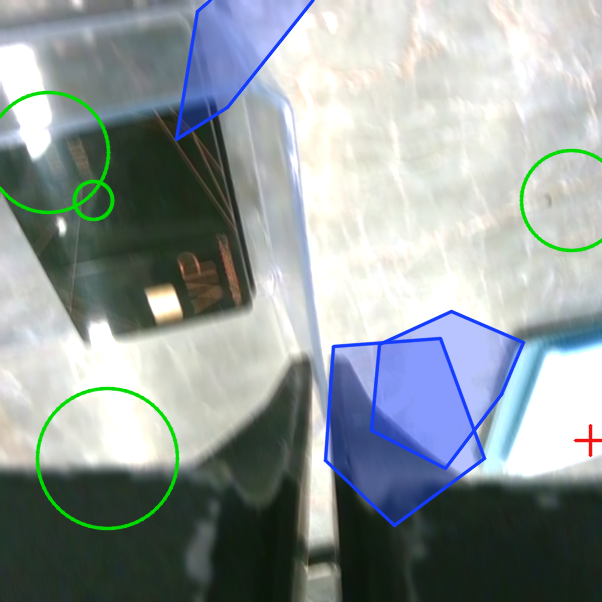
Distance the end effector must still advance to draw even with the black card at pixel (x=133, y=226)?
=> The forward distance from the fingertips along the gripper's pointing direction to the black card at pixel (x=133, y=226) is 1.1 inches.
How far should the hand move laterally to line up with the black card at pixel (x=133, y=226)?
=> The left/right displacement of the black card at pixel (x=133, y=226) relative to the tool tip is 2.0 inches left.
